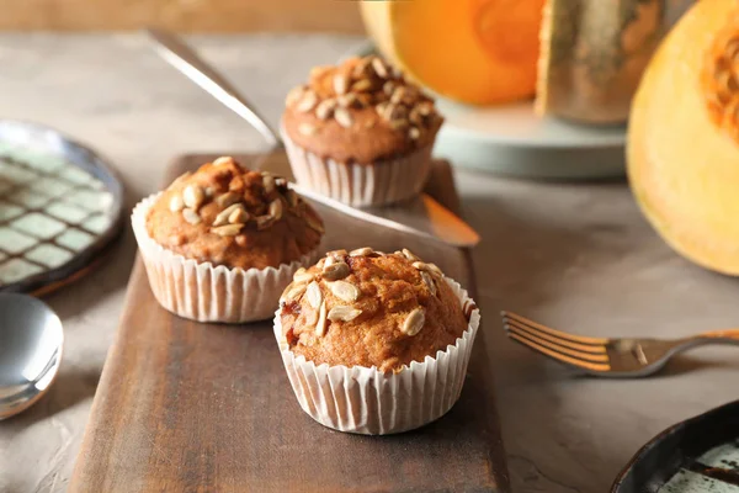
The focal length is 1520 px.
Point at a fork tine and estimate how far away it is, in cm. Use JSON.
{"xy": [554, 332], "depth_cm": 57.5}
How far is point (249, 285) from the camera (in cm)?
55.8
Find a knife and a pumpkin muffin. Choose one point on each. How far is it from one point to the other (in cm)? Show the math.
Knife: at (391, 216), depth ~ 64.8 cm
Pumpkin muffin: at (376, 339), depth ~ 50.0 cm
Gap in the image plane ~ 4.4 cm
Depth gap = 64.8 - 50.0 = 14.8 cm
Total distance = sqrt(gap in the image plane**2 + depth gap**2) = sqrt(4.4**2 + 14.8**2) = 15.4 cm
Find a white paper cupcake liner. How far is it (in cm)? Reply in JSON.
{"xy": [381, 388], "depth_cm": 49.7}
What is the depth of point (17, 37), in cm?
89.9
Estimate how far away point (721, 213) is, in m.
0.61
